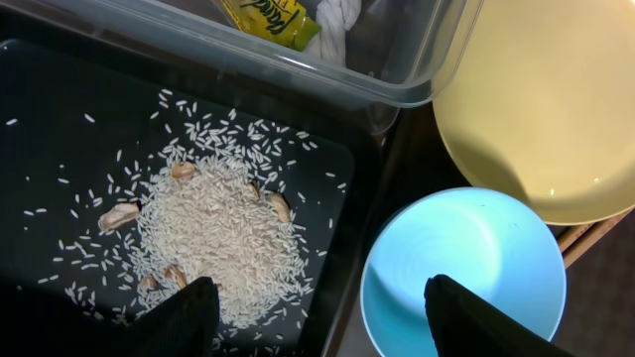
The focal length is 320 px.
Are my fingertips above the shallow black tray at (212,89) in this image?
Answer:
no
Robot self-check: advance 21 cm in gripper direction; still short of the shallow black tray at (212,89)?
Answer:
no
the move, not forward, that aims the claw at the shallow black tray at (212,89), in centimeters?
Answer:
left by 7.0 cm; up by 3.2 cm
